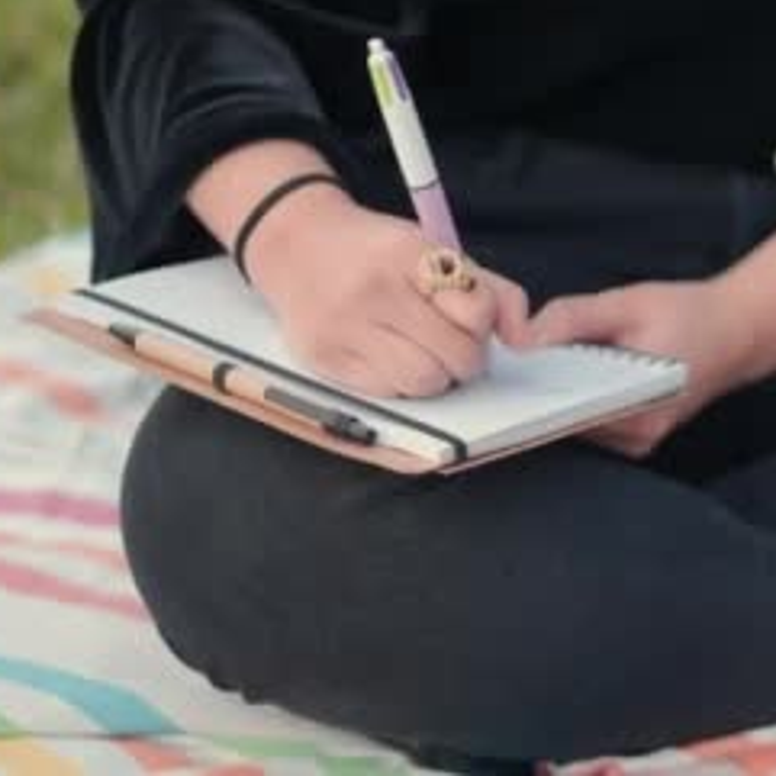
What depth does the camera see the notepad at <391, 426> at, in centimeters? Approximately 116.1 cm.
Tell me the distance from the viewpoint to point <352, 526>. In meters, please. Approximately 1.233 m.
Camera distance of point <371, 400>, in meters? Approximately 1.178 m.
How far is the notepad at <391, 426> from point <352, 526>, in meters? Approximately 0.083 m.
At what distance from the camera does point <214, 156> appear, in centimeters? Approximately 124.7 cm.
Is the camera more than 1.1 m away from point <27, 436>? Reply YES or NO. YES.
